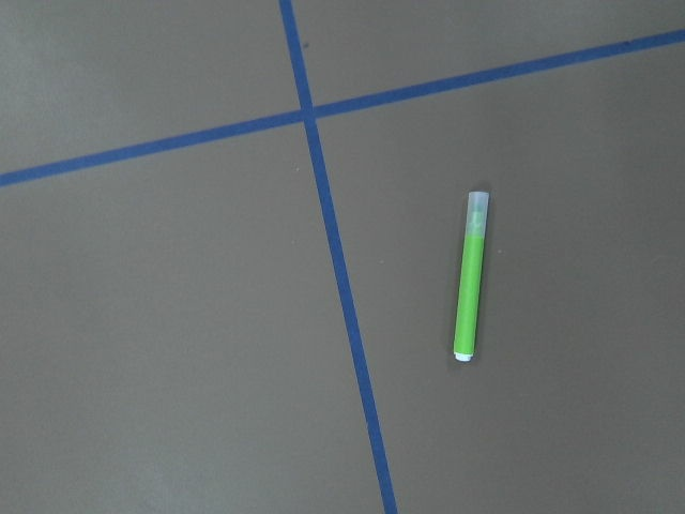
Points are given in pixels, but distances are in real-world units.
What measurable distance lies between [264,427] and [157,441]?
0.290ft

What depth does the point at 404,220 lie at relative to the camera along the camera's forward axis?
407mm

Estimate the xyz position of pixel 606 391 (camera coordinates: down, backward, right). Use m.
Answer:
(0.108, -0.405, 0.215)

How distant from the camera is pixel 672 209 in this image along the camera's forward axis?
0.406 metres

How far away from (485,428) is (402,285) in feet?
0.442

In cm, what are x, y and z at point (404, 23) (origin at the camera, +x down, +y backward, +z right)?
(-19.4, -40.9, 5.1)

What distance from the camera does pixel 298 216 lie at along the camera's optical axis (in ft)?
1.338

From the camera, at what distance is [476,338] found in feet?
1.331

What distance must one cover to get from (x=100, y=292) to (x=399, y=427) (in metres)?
0.269

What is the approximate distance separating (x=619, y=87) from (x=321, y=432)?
1.226 feet

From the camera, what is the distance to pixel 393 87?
40.8 cm

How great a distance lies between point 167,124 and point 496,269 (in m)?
0.295

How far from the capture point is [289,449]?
1.332 feet

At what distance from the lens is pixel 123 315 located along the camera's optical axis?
40.8cm

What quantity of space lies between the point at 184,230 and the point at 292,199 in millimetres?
92

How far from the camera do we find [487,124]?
1.337 ft

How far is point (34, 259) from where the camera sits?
40.8cm

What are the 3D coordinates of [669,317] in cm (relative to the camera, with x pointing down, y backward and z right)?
(4.8, -40.5, 26.7)
